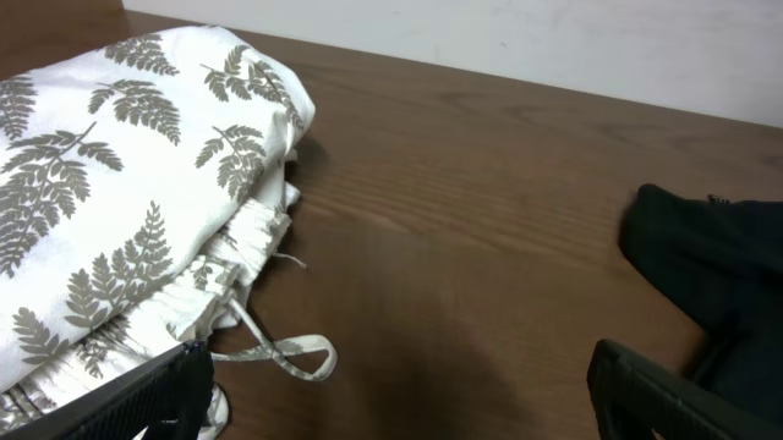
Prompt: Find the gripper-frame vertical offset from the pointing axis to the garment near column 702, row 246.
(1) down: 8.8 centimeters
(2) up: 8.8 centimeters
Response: 1

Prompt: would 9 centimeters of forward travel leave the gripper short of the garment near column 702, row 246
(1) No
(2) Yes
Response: 2

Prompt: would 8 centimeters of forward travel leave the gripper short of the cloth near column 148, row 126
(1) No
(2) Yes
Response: 2

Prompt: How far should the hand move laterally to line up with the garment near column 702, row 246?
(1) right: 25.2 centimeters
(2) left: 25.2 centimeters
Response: 1

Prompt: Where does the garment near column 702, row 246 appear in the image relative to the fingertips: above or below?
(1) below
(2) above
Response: 2

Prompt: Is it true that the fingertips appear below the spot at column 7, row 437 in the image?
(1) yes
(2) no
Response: 2

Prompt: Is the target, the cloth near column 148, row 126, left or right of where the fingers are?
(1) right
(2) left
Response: 2

